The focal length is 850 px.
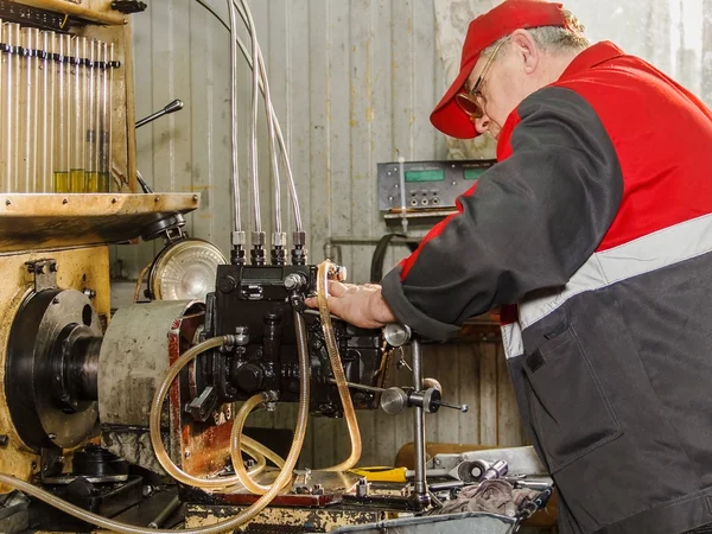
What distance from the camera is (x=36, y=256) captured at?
196cm

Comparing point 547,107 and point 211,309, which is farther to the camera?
point 211,309

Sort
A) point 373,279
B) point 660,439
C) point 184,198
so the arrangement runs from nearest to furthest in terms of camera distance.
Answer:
1. point 660,439
2. point 184,198
3. point 373,279

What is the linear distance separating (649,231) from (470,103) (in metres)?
0.63

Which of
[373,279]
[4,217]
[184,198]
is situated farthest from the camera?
[373,279]

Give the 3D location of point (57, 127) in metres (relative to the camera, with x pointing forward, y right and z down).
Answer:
(2.14, -0.76, -0.35)

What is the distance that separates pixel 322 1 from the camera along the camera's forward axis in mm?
3254

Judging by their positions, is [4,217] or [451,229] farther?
[4,217]

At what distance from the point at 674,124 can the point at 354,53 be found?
2003 mm

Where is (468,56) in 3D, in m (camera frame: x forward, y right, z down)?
(1.75, 0.23, -0.43)

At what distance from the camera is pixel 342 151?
3.28m

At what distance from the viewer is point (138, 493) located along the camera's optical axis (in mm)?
1942

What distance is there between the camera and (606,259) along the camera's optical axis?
4.59 ft

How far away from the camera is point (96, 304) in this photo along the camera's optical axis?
219 centimetres

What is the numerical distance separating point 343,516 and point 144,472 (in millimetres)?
632

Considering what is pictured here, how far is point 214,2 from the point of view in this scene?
3344 millimetres

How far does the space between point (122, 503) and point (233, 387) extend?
1.30ft

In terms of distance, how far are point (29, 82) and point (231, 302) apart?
0.81 m

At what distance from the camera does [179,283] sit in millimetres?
2193

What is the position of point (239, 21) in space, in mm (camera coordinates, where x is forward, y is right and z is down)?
(3281, -454, -951)

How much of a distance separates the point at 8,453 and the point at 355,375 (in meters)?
0.80

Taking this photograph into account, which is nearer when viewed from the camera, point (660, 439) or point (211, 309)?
point (660, 439)

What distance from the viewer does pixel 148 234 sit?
225 cm
